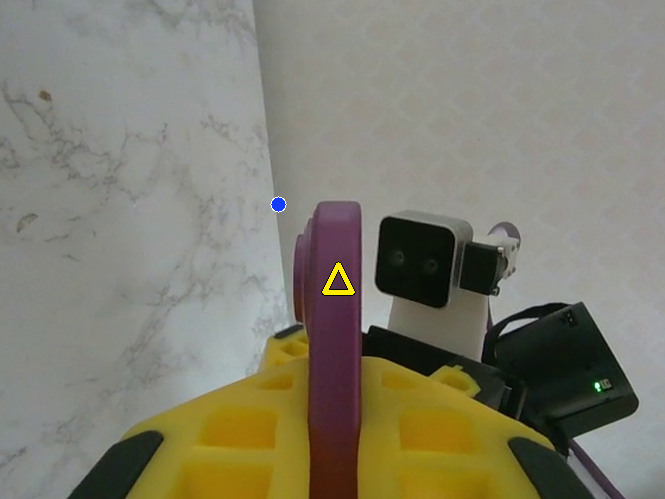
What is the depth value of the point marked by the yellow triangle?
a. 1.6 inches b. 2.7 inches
b.
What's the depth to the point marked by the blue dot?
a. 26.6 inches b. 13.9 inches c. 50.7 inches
a.
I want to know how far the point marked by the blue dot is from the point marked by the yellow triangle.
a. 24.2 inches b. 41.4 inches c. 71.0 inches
a.
